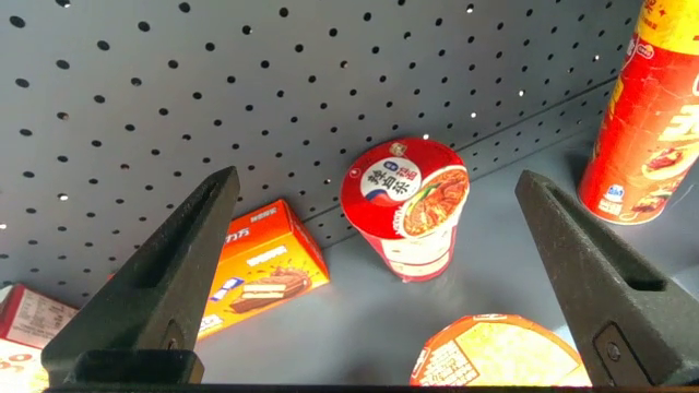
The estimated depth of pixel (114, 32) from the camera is 19 centimeters.
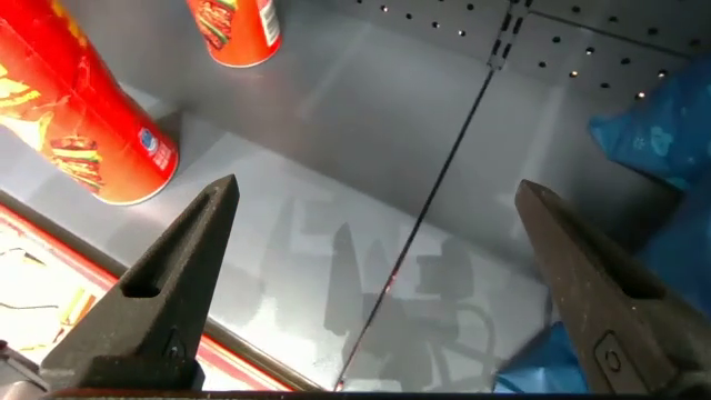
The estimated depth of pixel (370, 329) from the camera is 23 centimeters.
